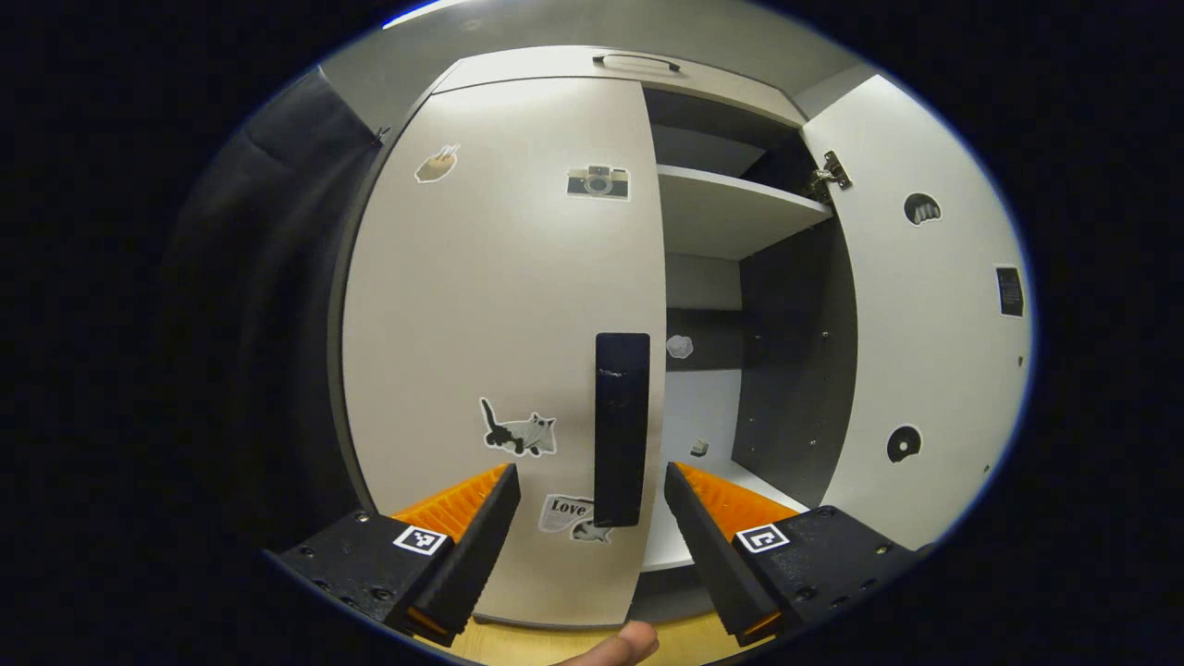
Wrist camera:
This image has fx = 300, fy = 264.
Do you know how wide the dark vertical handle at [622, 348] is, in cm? 2.8 centimeters
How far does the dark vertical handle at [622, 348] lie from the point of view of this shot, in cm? 15.0 centimeters
